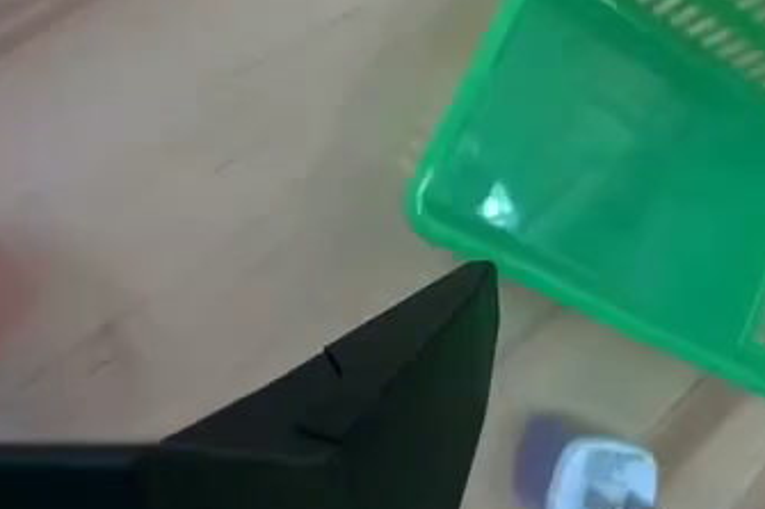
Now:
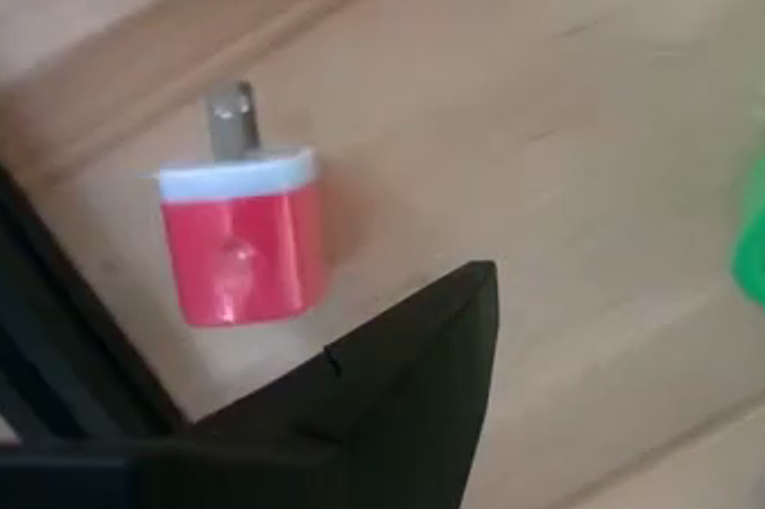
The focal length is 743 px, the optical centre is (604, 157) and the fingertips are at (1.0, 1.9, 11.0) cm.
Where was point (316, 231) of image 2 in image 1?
out of view
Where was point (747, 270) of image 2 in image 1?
[420, 218]
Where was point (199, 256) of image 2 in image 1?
out of view
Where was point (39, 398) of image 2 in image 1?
out of view
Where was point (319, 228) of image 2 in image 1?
out of view
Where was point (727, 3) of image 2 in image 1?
[383, 35]
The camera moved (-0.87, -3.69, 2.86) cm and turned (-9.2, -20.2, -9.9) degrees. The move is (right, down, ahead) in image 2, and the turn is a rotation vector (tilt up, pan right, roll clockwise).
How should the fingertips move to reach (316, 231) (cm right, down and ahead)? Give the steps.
Match in image 1: out of view, so can't triangulate
Estimated depth ≈ 16.8 cm
Right of the camera = (x − centre x) × depth ÷ focal length = (316 − 604) × 16.8 ÷ 743 = -6.5 cm
Down from the camera = (y − centre y) × depth ÷ focal length = (231 − 157) × 16.8 ÷ 743 = 1.7 cm
Offset = (right, down, depth) − fingertips = (-6.5, 1.7, 16.8) − (1.0, 1.9, 11.0) = (-7.5, -0.2, 5.8) cm
If I closed now, would that point be between the fingertips? no
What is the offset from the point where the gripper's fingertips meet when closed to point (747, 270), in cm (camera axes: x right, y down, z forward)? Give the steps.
Match in image 1: (420, 218)
Lens distortion: small
Without the rotation = (420, 218) rotated by (9.2, 20.2, 9.9) degrees = (688, 88)
Shift in y = 88 − 270 = -182 px
Pixels from centre = 88 − 157 = -69 px
Depth = (focal length × move down − pixels from centre × move ahead) ÷ shift = (743 × (-3.69) − (-69) × 2.86) ÷ (-182) = (-2741.67 − (-197.34)) ÷ (-182) = -2544.33 ÷ (-182) = 14.0 cm
Right of the camera = (x − centre x) × depth ÷ focal length = (747 − 604) × 14.0 ÷ 743 = 2.7 cm
Down from the camera = (y − centre y) × depth ÷ focal length = (270 − 157) × 14.0 ÷ 743 = 2.1 cm
Offset = (right, down, depth) − fingertips = (2.7, 2.1, 14.0) − (1.0, 1.9, 11.0) = (1.7, 0.2, 3.0) cm
If I closed now, would that point be between the fingertips? no
